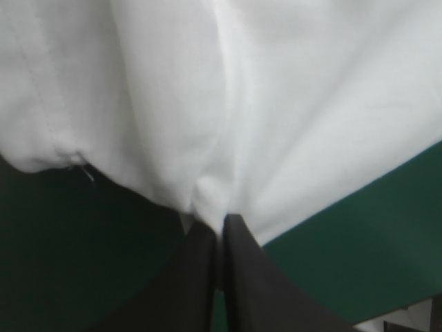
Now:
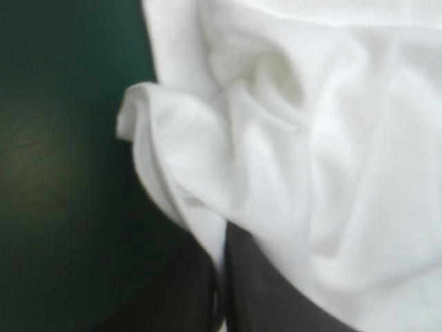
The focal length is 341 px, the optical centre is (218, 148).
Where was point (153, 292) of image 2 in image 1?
on the gripper
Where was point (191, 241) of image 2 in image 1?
on the gripper
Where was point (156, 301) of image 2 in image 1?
on the gripper
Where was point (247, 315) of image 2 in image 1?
on the gripper
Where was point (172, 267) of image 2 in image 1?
on the gripper
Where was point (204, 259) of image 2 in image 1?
on the gripper
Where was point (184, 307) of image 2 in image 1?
on the gripper
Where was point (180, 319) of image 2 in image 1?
on the gripper
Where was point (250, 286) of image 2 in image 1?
on the gripper
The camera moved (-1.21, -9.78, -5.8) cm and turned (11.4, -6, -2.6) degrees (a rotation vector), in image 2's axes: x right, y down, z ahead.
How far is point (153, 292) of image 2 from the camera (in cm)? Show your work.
Same point in image 1: it moves with the camera, so can't triangulate
Depth by eye ≈ 7.2 cm
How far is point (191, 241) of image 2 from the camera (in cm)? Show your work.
Same point in image 1: it moves with the camera, so can't triangulate
Depth by eye ≈ 9.6 cm
